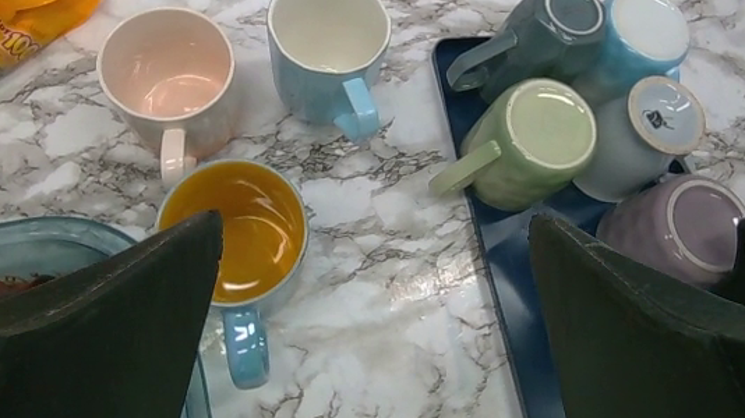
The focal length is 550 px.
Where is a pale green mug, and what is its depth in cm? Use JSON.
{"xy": [533, 144], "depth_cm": 39.1}
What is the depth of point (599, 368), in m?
0.100
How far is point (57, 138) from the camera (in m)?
0.418
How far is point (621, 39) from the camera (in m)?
0.442
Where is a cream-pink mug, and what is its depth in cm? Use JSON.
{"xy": [166, 74], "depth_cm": 43.7}
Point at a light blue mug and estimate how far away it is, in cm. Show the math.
Pixel: (327, 39)
Edges: (270, 47), (380, 62)
Size in the image = √((380 - 270)² + (62 - 47)²) = 111 px
True size ≈ 7.3 cm
Distance from the camera = focal length × true size / size in the image = 550 × 7.3 / 111 = 36.2 cm
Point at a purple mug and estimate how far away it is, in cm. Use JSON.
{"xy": [673, 227], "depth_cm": 39.8}
